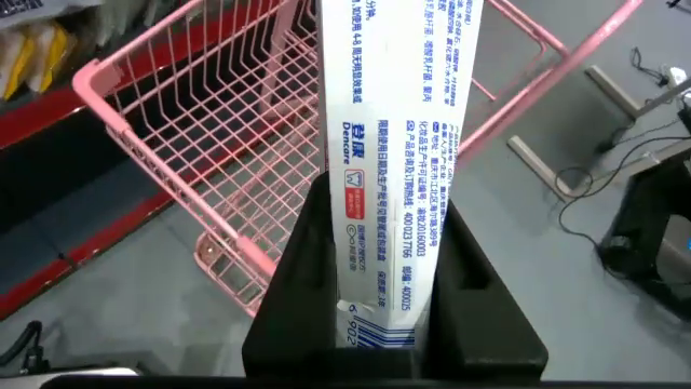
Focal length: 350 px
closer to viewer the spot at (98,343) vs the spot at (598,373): the spot at (98,343)
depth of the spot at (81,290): 0.925 m
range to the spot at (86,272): 0.939 m
